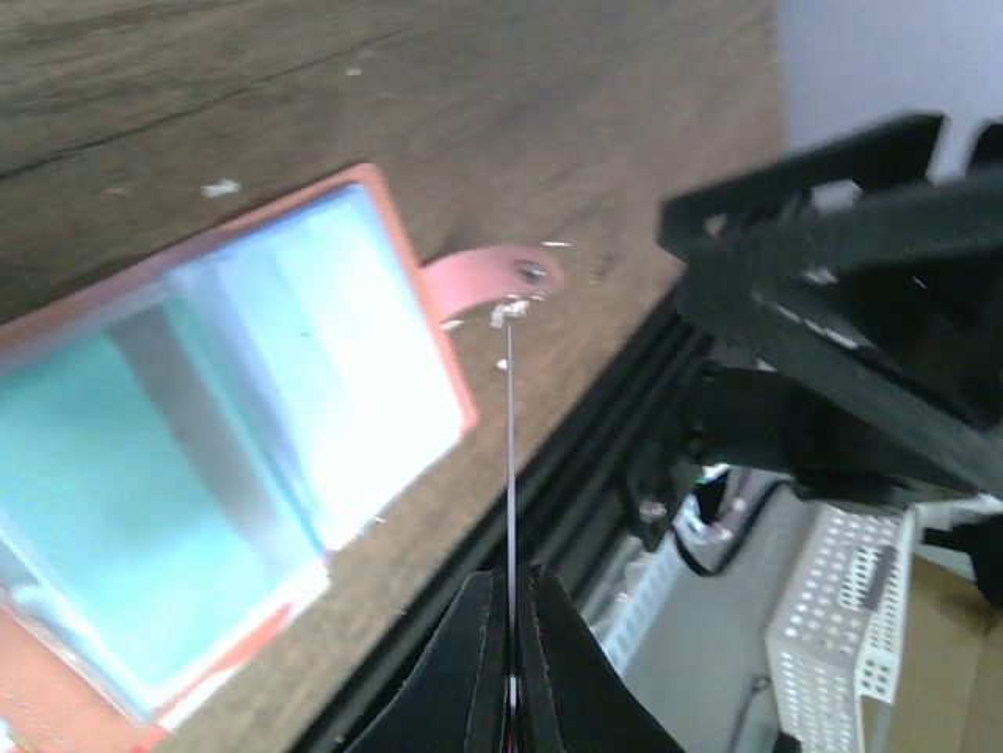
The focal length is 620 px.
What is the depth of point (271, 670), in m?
0.191
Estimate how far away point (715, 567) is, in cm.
46.1
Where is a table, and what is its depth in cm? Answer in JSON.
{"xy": [472, 94], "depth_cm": 23.5}
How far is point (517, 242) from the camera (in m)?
0.263
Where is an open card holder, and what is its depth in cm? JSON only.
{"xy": [411, 267], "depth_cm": 21.3}
